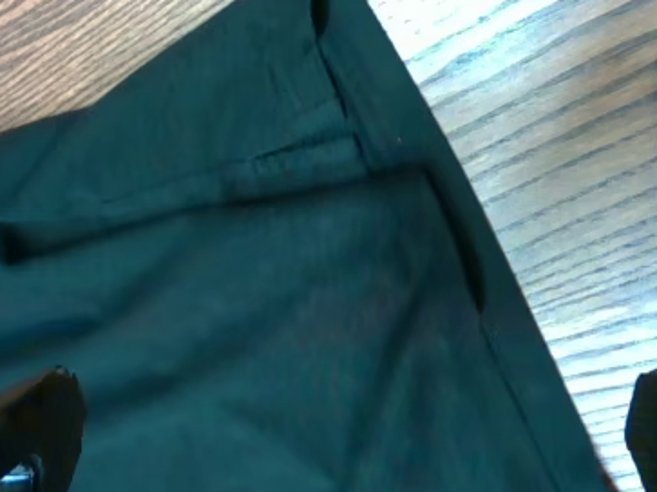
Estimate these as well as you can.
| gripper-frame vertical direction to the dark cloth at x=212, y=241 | Down. |
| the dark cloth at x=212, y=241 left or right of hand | Left. |
